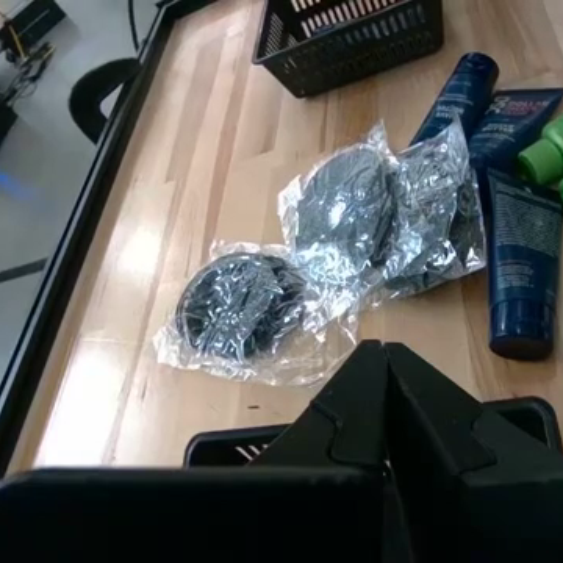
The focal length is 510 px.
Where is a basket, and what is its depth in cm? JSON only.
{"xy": [330, 41], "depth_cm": 38.2}
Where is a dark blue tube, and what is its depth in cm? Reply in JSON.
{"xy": [463, 100], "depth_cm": 31.9}
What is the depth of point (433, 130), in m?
0.32
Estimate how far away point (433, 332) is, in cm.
26.5
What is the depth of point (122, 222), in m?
0.45
